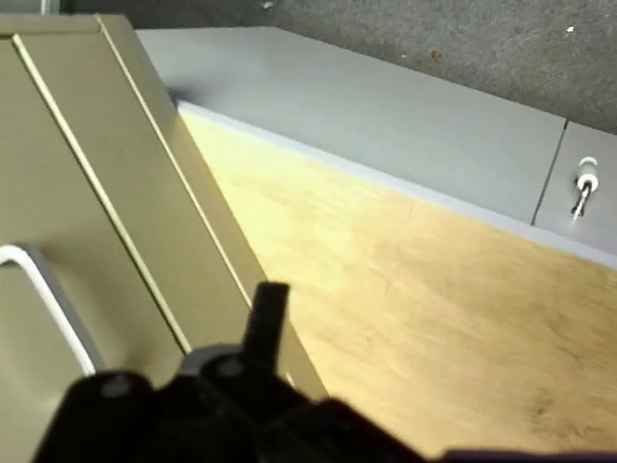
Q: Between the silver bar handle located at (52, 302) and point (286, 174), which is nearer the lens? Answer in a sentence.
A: Of the silver bar handle located at (52, 302) and point (286, 174), the one nearer the lens is the silver bar handle located at (52, 302).
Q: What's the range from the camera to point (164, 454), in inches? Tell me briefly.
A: Along the camera's viewing axis, point (164, 454) is 4.4 in out.
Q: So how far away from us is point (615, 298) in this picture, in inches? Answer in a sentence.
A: Relative to the camera, point (615, 298) sits at a depth of 17.6 in.
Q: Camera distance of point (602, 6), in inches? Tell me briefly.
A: The camera sees point (602, 6) at a depth of 46.5 in.
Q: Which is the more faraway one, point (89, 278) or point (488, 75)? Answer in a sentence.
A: Between point (89, 278) and point (488, 75), the more distant from the lens is point (488, 75).
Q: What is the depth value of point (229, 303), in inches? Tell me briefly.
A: Point (229, 303) lies at roughly 19.8 in from the camera.
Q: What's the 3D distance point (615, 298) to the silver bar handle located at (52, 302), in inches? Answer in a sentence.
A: The vector from point (615, 298) to the silver bar handle located at (52, 302) has a length of 14.3 in.
